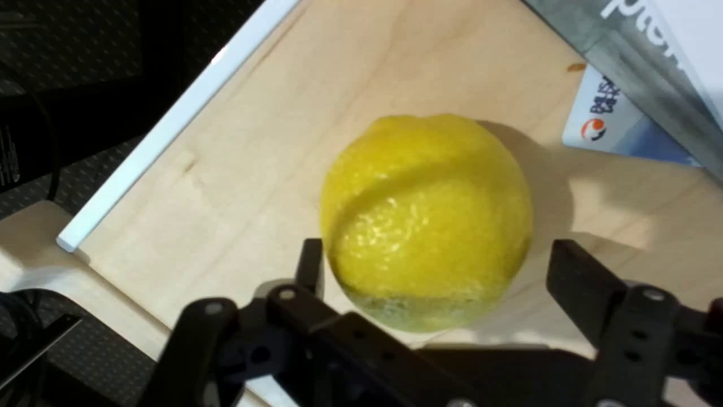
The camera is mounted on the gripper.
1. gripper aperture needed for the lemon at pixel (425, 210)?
Around 6.6 centimetres, I'd say.
